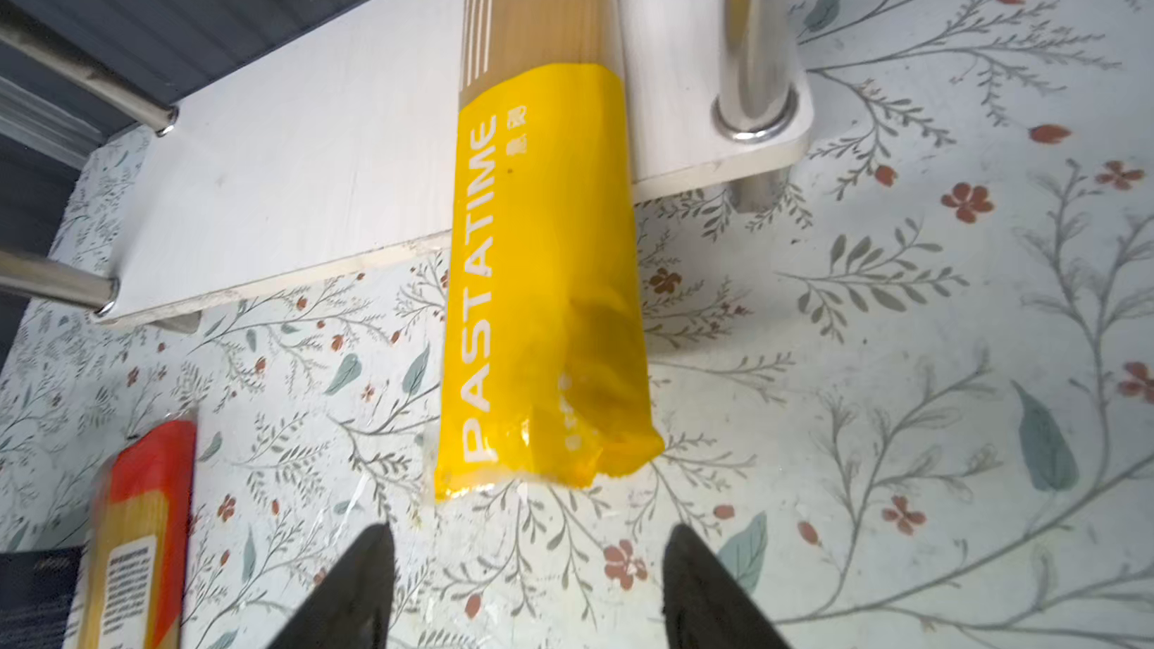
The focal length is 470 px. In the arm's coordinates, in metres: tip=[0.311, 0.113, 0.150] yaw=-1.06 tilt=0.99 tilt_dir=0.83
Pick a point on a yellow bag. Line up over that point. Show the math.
Yellow bag: at (538, 220)
Going straight down, the gripper lands at: (660, 535)
Offset right in the image ≈ -0.013 m
Offset up in the image ≈ 0.100 m
Image right, in the arm's axes = (cos(yaw), sin(yaw)) = (cos(-1.06), sin(-1.06)) = (0.489, -0.872)
Image up, in the arm's axes = (-sin(yaw), cos(yaw)) = (0.872, 0.489)
Move = offset right * image right + offset up * image up = -0.013 * (0.489, -0.872) + 0.100 * (0.872, 0.489) = (0.081, 0.060) m
Target = tip + move = (0.311, 0.113) + (0.081, 0.060) = (0.392, 0.173) m
Distance to move = sqrt(0.081^2 + 0.060^2) = 0.101 m
Lined up before the move (within 0.02 m)? 0.101 >= 0.02, so no
